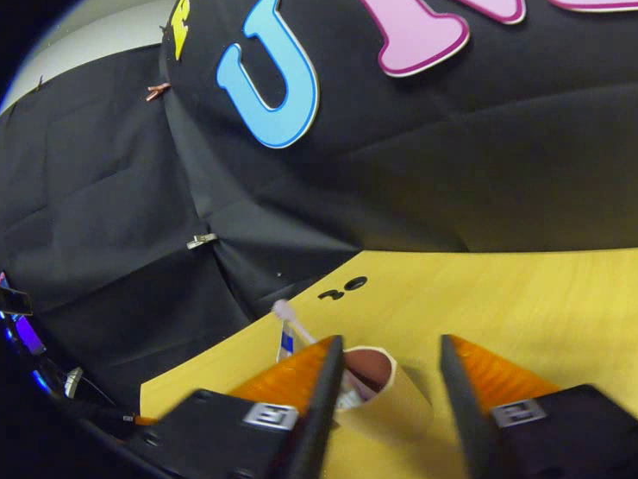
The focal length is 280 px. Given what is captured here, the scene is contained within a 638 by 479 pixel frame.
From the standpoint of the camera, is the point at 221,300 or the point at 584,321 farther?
the point at 221,300

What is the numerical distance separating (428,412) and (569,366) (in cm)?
13.6

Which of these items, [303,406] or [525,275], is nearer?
[303,406]

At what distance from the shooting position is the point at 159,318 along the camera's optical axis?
96.5cm

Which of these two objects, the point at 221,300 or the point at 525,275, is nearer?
the point at 525,275

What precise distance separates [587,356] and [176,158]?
4.294 ft

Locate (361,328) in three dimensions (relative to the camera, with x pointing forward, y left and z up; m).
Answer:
(0.403, -0.059, -0.154)

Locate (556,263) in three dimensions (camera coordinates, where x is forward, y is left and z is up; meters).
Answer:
(0.279, -0.320, -0.047)

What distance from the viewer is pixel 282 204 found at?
76.9 cm

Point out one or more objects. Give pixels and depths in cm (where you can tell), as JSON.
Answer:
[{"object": "beige cup", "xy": [385, 406], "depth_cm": 15.6}, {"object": "toothbrush", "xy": [292, 321]}]

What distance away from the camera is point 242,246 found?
943 millimetres

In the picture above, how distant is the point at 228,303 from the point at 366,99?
0.949 metres

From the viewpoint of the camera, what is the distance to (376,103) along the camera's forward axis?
1.079 feet

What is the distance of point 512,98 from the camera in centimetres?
19.9

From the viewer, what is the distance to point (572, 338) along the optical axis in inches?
6.61

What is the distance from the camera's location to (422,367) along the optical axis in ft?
0.864

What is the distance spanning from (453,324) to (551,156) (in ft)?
0.849

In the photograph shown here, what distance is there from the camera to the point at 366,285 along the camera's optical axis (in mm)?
528
